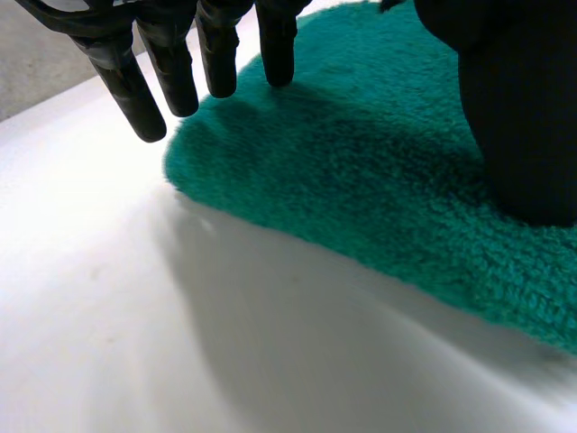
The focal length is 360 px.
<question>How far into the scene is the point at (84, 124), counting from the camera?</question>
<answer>I'd say 0.378 m.</answer>
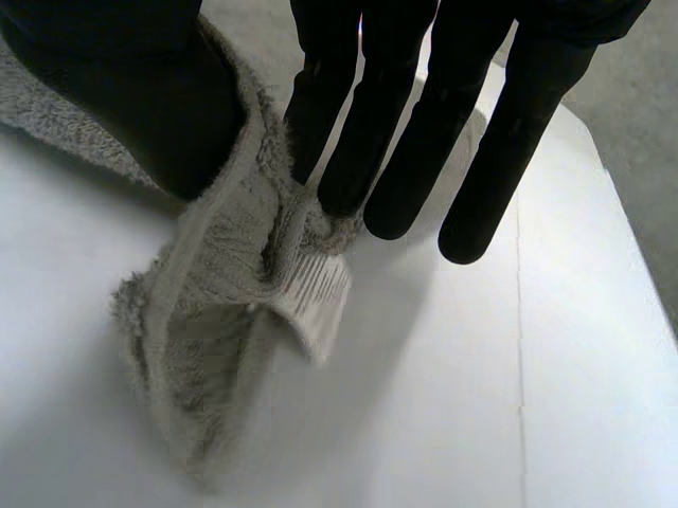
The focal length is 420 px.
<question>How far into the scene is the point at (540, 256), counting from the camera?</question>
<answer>I'd say 0.274 m.</answer>
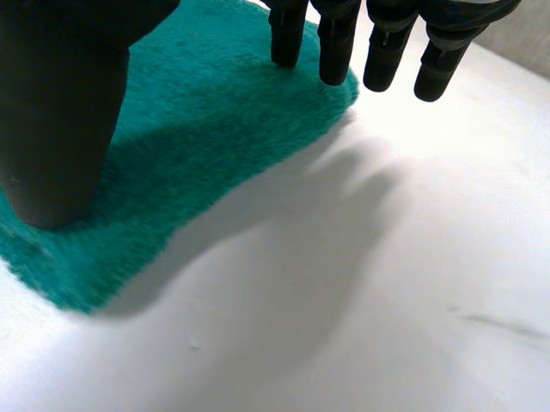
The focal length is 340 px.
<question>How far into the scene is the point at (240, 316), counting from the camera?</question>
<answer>I'd say 0.130 m.</answer>
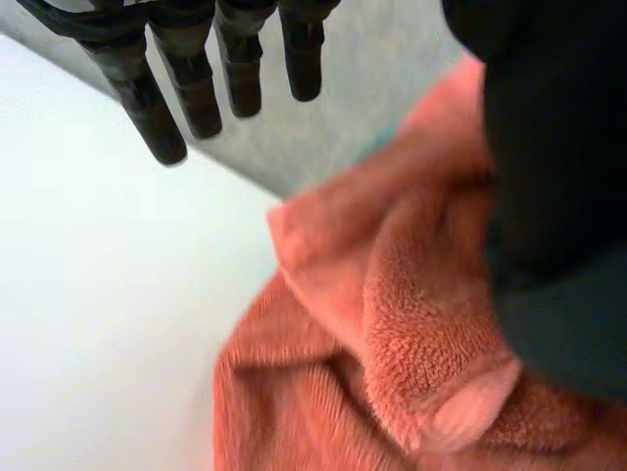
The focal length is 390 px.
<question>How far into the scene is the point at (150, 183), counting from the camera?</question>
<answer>I'd say 0.464 m.</answer>
